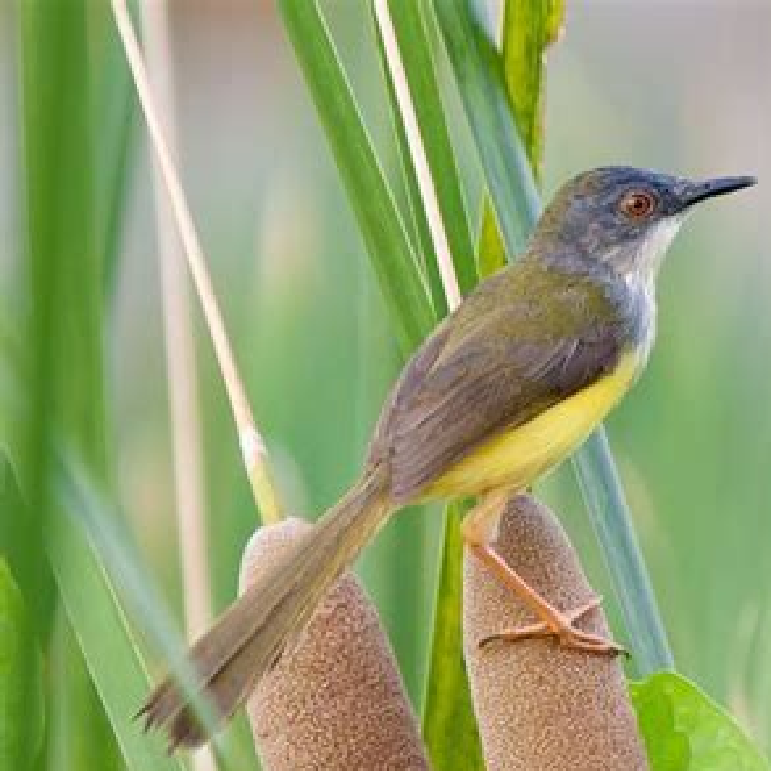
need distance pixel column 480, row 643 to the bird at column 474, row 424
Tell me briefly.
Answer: About 4.1 centimetres, straight-line.
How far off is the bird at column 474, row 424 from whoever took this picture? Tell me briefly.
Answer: About 54.0 centimetres from the camera.
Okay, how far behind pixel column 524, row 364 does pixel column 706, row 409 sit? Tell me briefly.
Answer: It's 23.8 centimetres deeper.
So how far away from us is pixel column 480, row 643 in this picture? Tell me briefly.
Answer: Its depth is about 51.3 centimetres.
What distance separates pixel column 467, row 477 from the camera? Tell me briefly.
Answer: I'd estimate 53.7 centimetres.
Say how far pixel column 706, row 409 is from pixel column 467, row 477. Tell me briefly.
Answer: Just about 26.4 centimetres.
